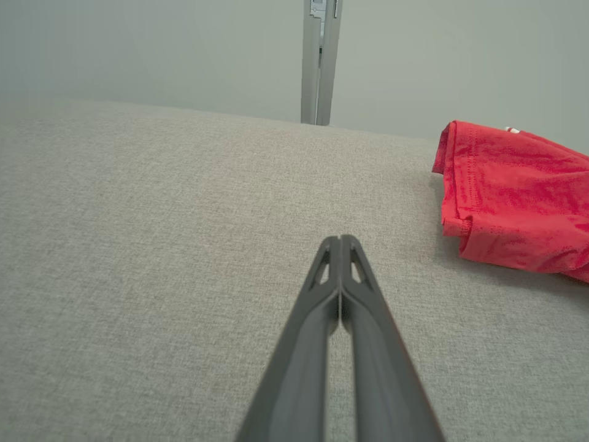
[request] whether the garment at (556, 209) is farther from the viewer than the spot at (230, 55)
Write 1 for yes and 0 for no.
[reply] 0
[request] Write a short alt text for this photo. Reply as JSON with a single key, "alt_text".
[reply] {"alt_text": "Gray gripper fingers over a pale textured surface, with folded red fabric on the right"}
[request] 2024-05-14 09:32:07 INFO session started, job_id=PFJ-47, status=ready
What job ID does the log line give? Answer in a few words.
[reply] PFJ-47
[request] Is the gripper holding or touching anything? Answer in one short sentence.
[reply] No, its fingers are closed together with nothing held between them.
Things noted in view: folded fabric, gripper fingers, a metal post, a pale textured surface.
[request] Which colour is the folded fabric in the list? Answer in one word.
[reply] Red
